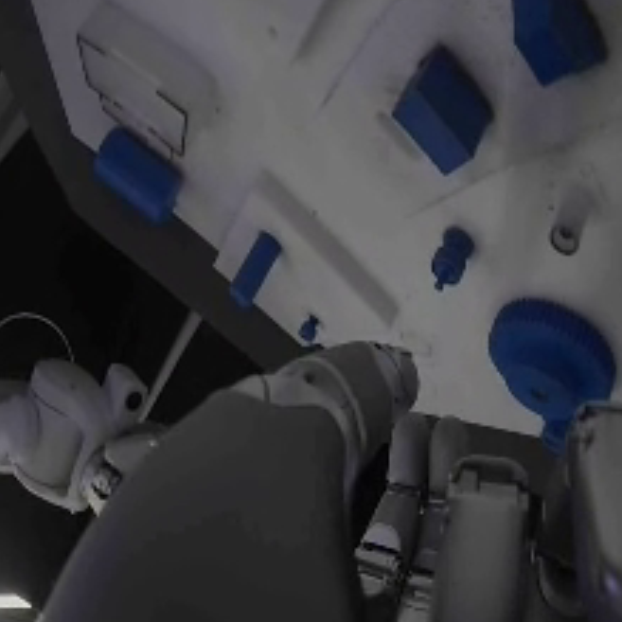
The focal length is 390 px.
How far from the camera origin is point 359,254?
0.227 m

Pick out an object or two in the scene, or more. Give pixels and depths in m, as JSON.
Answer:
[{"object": "knob", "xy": [552, 356], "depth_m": 0.155}]

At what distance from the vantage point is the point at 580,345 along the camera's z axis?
0.462ft

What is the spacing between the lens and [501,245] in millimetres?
151

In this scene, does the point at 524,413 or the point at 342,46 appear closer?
the point at 342,46

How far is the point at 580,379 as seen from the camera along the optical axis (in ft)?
0.492

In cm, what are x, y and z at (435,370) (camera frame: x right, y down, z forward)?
(9.2, 3.2, 27.8)

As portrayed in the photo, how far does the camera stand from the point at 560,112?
3.51 inches

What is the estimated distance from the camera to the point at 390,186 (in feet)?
0.530

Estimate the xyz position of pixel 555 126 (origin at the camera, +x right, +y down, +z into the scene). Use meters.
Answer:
(0.064, -0.044, 0.093)

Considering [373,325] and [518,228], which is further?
[373,325]

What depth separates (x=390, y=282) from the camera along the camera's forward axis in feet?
0.753

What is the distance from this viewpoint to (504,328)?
0.169 m

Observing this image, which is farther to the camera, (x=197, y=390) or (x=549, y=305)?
(x=197, y=390)

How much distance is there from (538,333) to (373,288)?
105mm

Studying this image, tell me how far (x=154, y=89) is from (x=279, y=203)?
83 mm

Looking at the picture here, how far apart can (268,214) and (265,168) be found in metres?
0.021

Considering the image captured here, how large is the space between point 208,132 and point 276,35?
0.330 ft
